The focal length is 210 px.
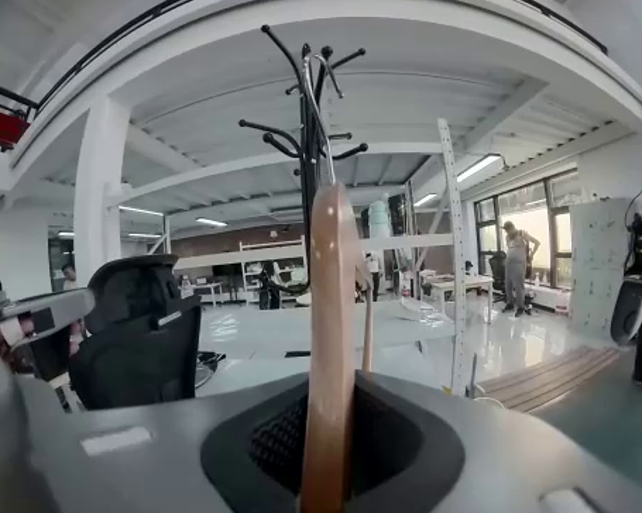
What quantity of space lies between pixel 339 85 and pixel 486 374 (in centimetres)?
307.7

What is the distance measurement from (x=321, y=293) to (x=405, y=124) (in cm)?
281.1

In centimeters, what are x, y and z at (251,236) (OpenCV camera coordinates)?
(-161.9, -48.3, 494.4)

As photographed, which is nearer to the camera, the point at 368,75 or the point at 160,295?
the point at 160,295

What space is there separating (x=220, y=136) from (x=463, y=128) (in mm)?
2940

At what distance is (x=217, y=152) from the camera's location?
2.592 m

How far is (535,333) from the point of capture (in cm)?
200.8

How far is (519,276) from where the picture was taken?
9.431 feet

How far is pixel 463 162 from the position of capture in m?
2.793

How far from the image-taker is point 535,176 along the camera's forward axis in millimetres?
2695

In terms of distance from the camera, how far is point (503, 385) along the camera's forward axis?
4.108ft

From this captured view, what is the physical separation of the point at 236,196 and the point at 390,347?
153.6 cm

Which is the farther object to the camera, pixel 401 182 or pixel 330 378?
pixel 401 182

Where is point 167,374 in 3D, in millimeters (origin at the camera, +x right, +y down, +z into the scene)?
(-494, 359, 551)

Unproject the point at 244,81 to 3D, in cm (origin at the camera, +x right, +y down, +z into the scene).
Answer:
(-65.1, -142.7, 145.0)

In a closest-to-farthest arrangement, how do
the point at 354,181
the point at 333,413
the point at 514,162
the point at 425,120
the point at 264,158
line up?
the point at 333,413
the point at 264,158
the point at 354,181
the point at 425,120
the point at 514,162

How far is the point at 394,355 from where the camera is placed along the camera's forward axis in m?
1.318

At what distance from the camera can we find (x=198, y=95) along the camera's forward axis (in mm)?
1500

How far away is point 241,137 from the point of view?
232.0cm

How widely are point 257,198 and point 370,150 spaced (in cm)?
90.6

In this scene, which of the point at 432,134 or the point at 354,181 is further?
the point at 432,134

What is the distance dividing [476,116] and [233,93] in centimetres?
253.8

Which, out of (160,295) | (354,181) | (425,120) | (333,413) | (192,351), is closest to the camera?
(333,413)
